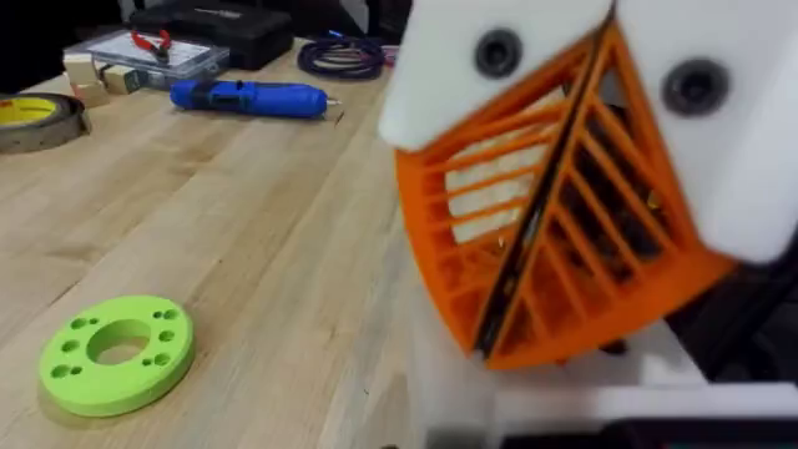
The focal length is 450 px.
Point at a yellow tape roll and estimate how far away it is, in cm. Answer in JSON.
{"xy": [38, 119], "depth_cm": 53.3}
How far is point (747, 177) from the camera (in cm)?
9.8
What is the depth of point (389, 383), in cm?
32.0
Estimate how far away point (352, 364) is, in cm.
32.8
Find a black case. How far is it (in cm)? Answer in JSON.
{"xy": [206, 19], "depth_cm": 76.3}
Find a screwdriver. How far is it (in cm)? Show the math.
Position in the image: (251, 97)
Opposite edges: (169, 92), (327, 103)
Size in the image = sqrt((327 - 169)^2 + (103 - 92)^2) = 158 px
Physical size ≈ 20.6 cm
Distance from the camera = focal length * physical size / size in the image = 450 * 20.6 / 158 = 58.7 cm
